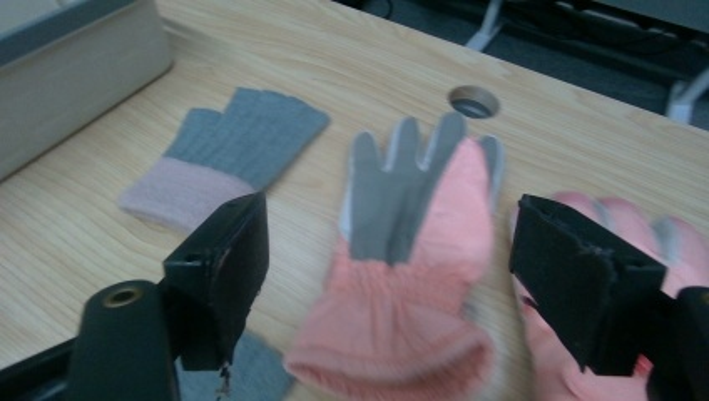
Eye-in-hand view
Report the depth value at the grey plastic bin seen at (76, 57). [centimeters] It's roughly 27.1 cm from the lens.
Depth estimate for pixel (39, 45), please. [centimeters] Estimated at 24.6 cm.
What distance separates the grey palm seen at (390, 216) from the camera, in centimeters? Roughly 21.6 cm.
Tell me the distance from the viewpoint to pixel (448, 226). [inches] Pixel (448, 226) sits about 8.2 in away.
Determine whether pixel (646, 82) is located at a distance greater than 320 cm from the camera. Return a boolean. false
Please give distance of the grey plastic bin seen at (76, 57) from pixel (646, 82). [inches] Straight line: 70.4 in.
